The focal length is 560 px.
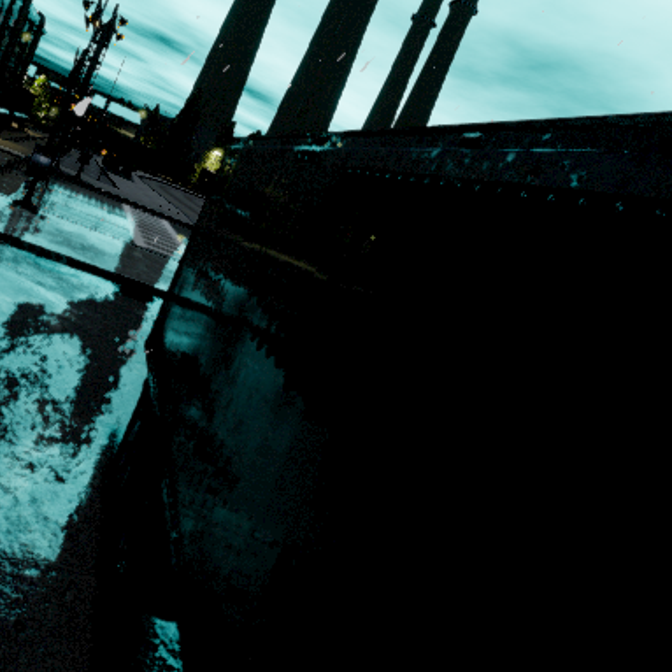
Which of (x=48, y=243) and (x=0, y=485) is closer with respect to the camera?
(x=0, y=485)

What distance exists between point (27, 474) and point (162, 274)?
10.5m

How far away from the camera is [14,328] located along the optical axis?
8.36 meters

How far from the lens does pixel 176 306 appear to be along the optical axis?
20.0ft

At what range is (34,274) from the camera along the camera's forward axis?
10918 mm

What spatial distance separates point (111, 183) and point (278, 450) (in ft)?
153

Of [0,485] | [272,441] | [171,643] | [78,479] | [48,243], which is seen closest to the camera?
[272,441]

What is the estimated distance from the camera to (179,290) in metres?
6.22

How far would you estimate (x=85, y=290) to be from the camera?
12.1 m

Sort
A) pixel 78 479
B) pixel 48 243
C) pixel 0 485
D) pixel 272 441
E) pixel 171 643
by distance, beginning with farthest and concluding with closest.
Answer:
pixel 48 243 → pixel 78 479 → pixel 0 485 → pixel 171 643 → pixel 272 441

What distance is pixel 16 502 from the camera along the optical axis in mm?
5059

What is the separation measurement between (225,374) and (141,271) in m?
11.7

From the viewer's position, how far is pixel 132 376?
8961 mm

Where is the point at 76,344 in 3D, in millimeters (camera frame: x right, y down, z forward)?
(-4459, 146, 9024)

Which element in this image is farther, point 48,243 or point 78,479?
point 48,243

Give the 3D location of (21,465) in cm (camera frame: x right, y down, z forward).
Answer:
(-326, 132, 555)

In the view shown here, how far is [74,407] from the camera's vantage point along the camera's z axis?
7.12m

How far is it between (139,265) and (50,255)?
9.97ft

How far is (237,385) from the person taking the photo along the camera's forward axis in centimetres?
359

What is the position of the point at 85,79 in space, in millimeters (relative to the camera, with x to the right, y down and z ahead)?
(-14728, -14814, 28924)

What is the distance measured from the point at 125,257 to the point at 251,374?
43.6 ft

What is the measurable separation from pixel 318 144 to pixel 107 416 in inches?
204
